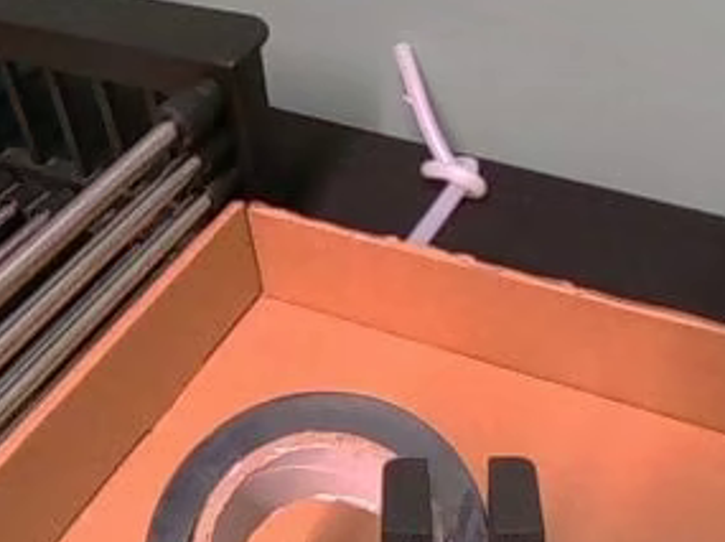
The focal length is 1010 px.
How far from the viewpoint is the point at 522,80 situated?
38.0 centimetres

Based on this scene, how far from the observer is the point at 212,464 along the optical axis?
0.617 feet

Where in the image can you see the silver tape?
(270, 535)

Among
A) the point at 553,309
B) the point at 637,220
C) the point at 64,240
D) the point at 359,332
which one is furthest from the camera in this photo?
the point at 637,220

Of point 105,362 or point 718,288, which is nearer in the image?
point 105,362

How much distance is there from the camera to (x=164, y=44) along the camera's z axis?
12.58 inches

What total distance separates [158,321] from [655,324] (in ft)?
0.473

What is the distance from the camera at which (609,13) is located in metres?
0.344

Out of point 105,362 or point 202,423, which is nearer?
point 105,362

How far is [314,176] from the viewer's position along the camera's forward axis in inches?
16.13

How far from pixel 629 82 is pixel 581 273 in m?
0.073

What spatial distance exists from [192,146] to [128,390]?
0.247 feet

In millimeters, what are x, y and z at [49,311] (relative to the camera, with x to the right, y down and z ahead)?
(-82, 10, 270)

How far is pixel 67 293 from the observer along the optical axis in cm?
27.5

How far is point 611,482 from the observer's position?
0.934 ft

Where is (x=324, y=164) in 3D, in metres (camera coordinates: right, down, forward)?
(-0.016, -0.045, 0.417)

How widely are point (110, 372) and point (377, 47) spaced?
184 mm

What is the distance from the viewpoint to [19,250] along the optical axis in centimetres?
26.1
